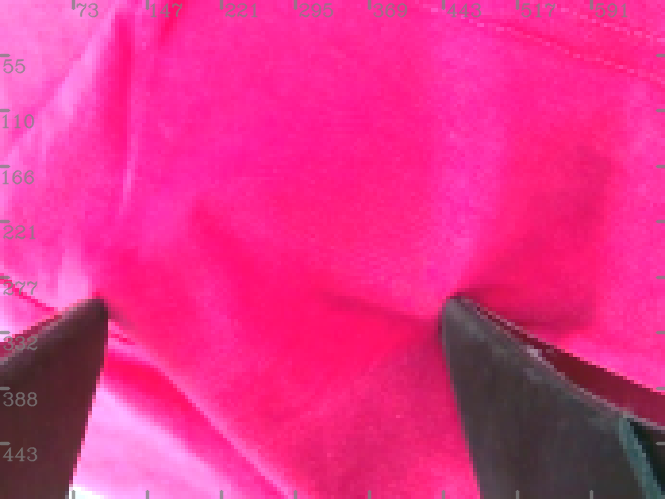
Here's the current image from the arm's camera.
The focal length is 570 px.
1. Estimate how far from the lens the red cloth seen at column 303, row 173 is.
138 mm
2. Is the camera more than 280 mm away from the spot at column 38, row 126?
No
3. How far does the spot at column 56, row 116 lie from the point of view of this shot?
142 mm
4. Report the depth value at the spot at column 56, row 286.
149 mm
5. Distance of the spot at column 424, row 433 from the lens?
147 mm
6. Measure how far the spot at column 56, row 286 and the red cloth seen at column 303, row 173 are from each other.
75 mm
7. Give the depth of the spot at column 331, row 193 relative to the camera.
138 mm
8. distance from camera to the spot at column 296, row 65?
132 mm
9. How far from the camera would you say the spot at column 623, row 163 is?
127 mm
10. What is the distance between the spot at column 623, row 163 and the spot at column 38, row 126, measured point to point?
145 mm
